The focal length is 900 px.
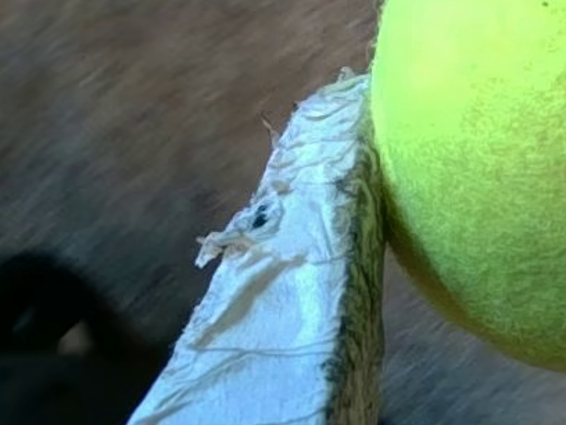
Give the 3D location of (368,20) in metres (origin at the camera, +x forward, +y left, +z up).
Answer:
(0.496, -0.047, 0.107)

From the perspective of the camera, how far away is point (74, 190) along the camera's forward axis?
0.586 metres

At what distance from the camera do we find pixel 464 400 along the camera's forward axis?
0.562 metres

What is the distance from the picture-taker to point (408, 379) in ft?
1.860

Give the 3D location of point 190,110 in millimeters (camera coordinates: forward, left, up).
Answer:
(546, 50, 60)

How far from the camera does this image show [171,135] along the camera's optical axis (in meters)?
0.555

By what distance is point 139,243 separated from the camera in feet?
1.924

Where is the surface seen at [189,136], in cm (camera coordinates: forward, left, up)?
(55.3, 5.2, 4.5)

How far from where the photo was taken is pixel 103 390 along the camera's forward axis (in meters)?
0.416

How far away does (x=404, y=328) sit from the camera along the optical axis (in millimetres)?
556

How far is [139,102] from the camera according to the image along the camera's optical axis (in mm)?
554

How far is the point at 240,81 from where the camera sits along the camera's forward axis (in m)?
0.531
